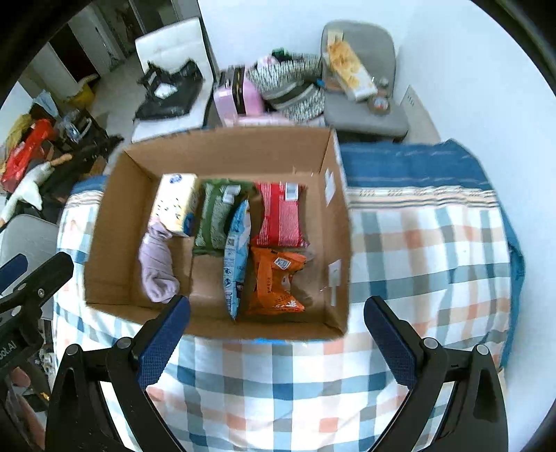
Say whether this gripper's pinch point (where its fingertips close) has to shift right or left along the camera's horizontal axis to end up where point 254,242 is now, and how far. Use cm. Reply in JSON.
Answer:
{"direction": "left", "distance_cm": 3.1}

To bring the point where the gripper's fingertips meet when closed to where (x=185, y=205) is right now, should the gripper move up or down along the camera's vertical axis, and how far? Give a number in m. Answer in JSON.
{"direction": "up", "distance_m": 0.081}

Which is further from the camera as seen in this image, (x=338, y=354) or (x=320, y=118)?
(x=320, y=118)

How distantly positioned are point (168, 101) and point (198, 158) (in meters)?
0.853

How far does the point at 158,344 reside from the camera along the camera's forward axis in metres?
0.070

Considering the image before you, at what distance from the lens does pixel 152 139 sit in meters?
0.269

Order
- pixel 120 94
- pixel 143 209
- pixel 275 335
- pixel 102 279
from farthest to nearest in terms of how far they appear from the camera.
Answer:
pixel 120 94 > pixel 143 209 > pixel 102 279 > pixel 275 335

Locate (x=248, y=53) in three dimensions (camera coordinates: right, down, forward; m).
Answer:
(-0.145, -0.956, 0.819)

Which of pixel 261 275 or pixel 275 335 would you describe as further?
pixel 261 275

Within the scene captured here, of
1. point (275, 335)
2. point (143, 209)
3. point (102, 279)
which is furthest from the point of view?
point (143, 209)

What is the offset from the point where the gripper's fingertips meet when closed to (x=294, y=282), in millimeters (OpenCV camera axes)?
(26, 31, 173)

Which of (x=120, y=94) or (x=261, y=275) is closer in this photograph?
(x=261, y=275)

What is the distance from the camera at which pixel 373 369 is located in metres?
0.254

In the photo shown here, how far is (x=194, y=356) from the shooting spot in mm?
270

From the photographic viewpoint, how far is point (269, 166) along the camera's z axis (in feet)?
1.108

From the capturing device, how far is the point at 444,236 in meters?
0.289

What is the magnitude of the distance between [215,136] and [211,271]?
7.80 inches

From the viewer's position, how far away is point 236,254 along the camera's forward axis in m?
0.275

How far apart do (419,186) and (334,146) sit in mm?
205

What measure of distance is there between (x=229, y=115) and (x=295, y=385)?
1068 mm

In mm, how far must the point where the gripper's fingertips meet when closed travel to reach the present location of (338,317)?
124

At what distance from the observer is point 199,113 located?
847mm

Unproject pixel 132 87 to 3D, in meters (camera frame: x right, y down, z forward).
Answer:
(-1.824, -1.888, 1.772)

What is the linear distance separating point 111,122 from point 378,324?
270.8 cm

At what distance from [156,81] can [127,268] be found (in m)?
1.083

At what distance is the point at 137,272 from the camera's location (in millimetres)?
313

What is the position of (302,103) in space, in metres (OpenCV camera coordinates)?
(0.118, -0.584, 0.818)
